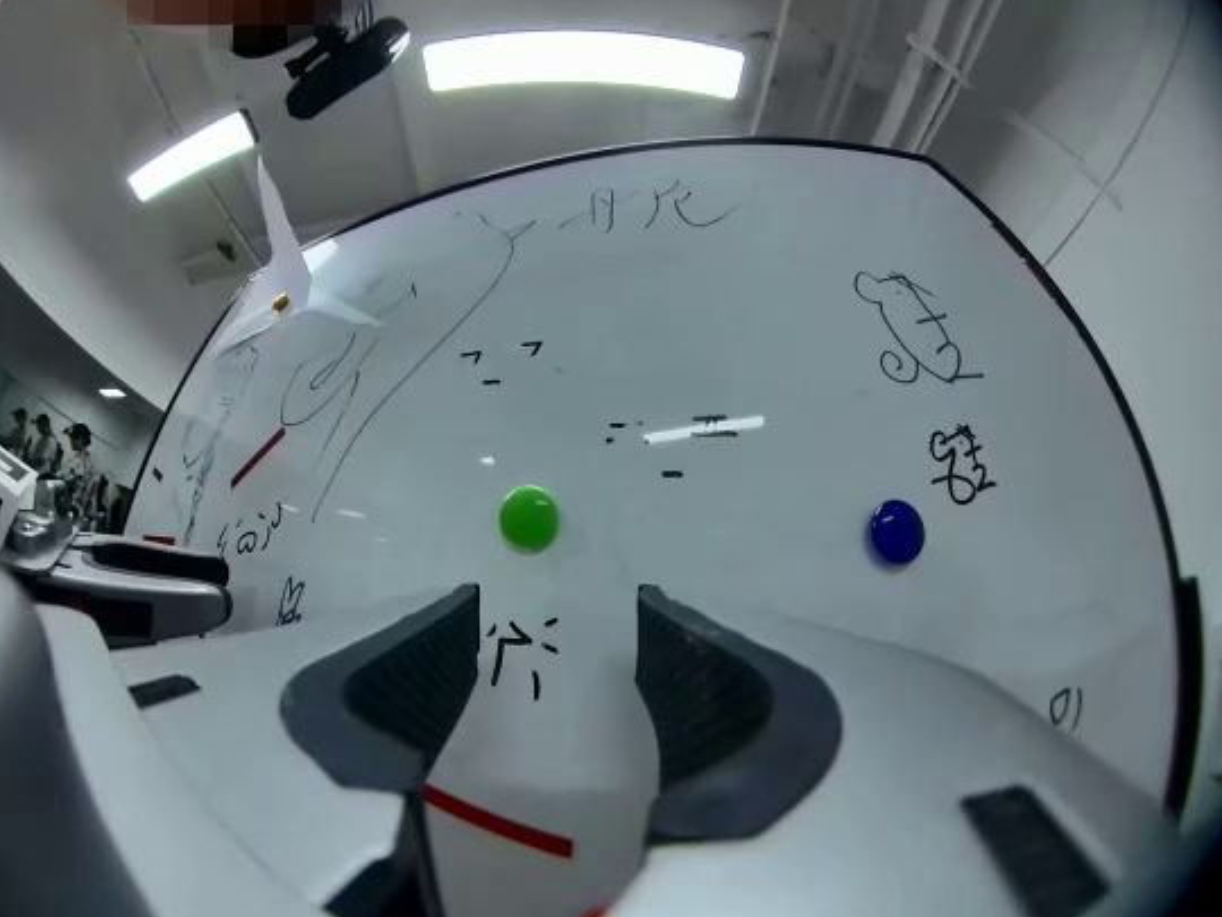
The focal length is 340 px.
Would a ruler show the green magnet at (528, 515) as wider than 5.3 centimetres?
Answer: No
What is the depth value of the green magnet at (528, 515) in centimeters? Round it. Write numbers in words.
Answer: Sixteen centimetres
